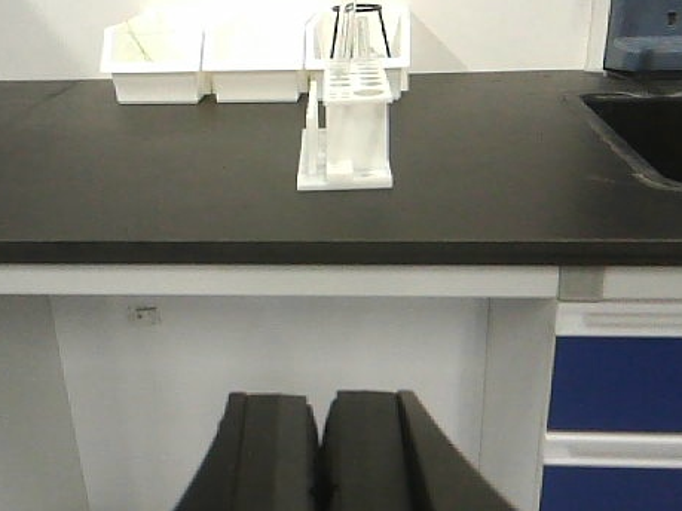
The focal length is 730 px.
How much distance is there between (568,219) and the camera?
67.4cm

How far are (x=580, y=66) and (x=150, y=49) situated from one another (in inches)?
28.78

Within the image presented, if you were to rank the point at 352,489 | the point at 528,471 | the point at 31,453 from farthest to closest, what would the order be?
the point at 31,453 → the point at 528,471 → the point at 352,489

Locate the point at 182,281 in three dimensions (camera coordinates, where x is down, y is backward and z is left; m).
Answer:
(0.024, -0.669, 0.146)

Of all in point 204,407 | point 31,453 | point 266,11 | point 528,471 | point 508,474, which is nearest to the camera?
point 528,471

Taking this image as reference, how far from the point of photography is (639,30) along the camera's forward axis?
1238 millimetres

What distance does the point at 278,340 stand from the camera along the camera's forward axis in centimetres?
111.5

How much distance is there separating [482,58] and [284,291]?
792mm

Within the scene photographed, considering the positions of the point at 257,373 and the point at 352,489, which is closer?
the point at 352,489

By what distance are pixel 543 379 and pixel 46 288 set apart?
482 mm

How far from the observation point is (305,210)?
70.6 centimetres

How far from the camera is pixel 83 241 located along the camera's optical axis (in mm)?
652

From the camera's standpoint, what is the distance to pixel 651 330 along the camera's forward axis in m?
0.677

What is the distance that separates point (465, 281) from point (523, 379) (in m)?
0.218

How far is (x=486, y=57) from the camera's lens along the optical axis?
4.250ft

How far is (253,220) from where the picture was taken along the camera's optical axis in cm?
68.6

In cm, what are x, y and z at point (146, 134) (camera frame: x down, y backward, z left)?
(-16.2, -97.1, 26.0)

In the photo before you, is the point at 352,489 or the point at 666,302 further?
the point at 666,302

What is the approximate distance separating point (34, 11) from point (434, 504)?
141.8 centimetres

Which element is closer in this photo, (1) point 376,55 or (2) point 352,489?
(2) point 352,489

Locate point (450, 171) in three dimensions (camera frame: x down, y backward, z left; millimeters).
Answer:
(-92, -802, -119)

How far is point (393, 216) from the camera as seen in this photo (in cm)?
69.0

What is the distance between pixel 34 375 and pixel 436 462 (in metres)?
1.081
